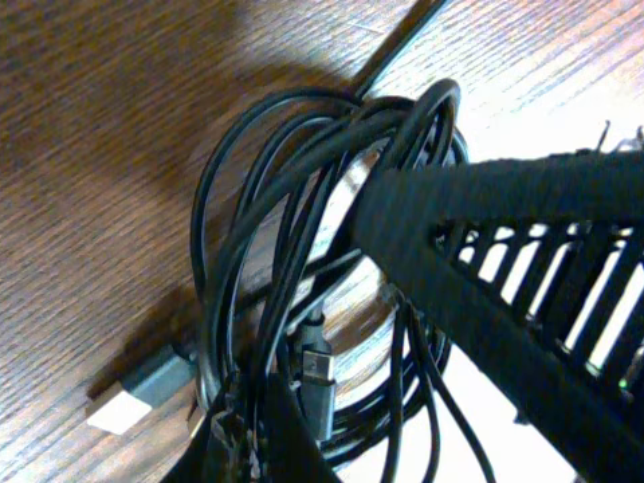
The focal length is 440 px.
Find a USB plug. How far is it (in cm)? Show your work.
Position in the image: (137, 393)
Edges: (93, 427), (184, 360)
Size in pixels = √((184 - 93)² + (427 - 360)²) = 113 px
True size ≈ 2.9 cm
Depth = focal length × true size / size in pixels = 440 × 2.9 / 113 = 11.3 cm
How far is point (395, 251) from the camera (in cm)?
8.7
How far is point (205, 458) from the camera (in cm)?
6.0
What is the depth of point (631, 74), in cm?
18.6
